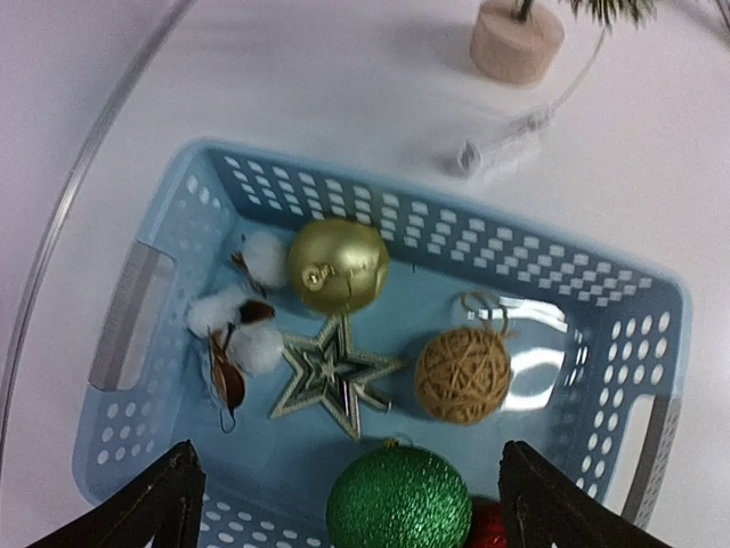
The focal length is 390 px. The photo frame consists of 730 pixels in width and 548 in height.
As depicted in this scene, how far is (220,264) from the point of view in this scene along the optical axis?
251 mm

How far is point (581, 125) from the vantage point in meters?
0.27

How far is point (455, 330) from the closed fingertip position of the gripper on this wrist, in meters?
0.13

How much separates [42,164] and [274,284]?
0.28m

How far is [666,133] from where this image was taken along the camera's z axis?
26.9 centimetres

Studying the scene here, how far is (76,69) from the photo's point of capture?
0.917ft

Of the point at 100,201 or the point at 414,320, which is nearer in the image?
the point at 414,320

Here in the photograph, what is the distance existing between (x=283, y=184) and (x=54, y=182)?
0.909 ft

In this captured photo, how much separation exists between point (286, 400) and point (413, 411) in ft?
0.26

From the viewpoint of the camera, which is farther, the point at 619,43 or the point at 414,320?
the point at 619,43

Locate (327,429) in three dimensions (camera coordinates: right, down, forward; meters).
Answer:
(-0.016, 0.101, 0.229)

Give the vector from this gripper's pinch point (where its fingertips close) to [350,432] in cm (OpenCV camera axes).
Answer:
(-0.2, 4.8, 13.2)

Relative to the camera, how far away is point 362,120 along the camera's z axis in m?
0.28

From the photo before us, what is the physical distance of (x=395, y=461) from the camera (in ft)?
0.59

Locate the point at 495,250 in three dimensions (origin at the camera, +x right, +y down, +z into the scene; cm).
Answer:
(7.8, -0.9, 20.5)

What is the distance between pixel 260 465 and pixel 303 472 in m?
0.03

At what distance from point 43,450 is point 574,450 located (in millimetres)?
419

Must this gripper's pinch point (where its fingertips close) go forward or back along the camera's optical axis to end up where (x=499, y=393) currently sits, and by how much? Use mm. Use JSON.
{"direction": "forward", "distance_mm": 96}

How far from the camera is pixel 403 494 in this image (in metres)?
0.17

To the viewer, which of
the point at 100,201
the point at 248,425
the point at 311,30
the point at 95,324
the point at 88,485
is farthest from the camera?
the point at 311,30

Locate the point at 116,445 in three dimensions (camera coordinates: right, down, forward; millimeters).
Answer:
(-135, 102, 178)

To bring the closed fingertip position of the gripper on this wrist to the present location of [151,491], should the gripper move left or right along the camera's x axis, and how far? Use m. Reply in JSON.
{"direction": "left", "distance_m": 0.043}

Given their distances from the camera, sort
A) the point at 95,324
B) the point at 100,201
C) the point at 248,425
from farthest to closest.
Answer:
the point at 100,201, the point at 95,324, the point at 248,425

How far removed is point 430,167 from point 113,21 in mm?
359

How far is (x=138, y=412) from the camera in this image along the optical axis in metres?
0.20

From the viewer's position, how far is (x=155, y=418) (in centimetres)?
21.3

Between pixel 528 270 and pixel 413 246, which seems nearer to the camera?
pixel 528 270
